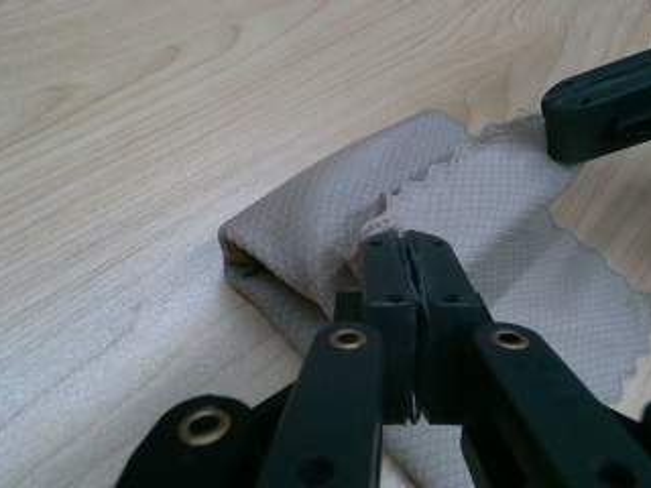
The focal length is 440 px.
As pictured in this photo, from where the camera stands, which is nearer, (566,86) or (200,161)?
(566,86)

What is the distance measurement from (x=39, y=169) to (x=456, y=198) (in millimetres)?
136

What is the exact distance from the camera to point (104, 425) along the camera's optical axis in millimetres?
119

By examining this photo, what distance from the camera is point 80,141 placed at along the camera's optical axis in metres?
0.16

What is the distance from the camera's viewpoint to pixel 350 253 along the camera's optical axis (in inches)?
4.23

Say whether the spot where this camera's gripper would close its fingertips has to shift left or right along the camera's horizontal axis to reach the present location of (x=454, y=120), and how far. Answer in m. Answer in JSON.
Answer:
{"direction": "right", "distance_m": 0.034}

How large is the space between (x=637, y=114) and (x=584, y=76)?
0.02 m

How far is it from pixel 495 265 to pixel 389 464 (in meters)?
0.07

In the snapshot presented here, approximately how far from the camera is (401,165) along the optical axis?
149 millimetres

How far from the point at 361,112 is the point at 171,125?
3.20 inches

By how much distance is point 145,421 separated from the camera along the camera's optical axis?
122 mm

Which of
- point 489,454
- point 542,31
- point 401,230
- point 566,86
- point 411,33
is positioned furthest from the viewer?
point 542,31

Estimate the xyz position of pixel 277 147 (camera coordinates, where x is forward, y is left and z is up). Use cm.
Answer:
(17.9, 1.9, 3.9)

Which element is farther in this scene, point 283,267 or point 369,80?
point 369,80

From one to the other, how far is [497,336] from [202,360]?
3.67 inches

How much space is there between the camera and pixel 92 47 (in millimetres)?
186

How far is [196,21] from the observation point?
20.9cm

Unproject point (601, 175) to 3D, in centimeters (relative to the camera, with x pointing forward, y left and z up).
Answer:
(21.6, -14.2, 3.5)

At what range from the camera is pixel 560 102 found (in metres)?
0.14

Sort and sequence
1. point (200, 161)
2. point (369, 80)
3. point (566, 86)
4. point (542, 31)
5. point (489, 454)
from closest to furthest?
point (489, 454)
point (566, 86)
point (200, 161)
point (369, 80)
point (542, 31)

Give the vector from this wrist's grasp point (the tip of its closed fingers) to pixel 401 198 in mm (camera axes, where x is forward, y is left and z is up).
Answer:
(3, -2, 19)

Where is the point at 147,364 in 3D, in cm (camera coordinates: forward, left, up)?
(12.9, 5.1, -3.5)

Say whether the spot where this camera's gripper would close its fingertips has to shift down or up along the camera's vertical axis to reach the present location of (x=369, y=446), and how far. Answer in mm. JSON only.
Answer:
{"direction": "down", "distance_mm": 17}

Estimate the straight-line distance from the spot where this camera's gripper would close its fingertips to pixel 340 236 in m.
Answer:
0.02

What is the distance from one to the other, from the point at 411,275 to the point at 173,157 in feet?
0.37

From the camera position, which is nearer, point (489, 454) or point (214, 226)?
point (489, 454)

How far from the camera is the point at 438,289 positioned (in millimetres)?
80
